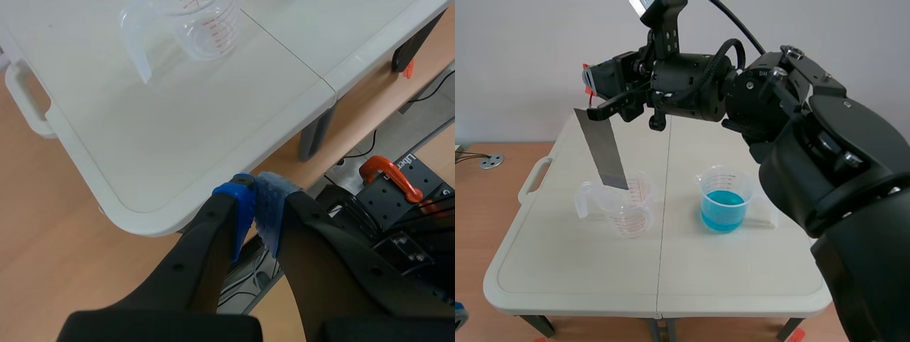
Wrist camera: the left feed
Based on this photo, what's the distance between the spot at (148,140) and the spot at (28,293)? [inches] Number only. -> 17.1
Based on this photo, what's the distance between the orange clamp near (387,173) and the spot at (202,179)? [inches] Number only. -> 12.8
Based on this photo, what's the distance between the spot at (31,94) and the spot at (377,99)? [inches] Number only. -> 22.1
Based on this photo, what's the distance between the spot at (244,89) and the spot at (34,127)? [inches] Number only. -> 11.2
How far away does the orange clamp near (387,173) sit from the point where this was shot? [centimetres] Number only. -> 45.3
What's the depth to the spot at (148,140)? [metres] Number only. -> 0.320
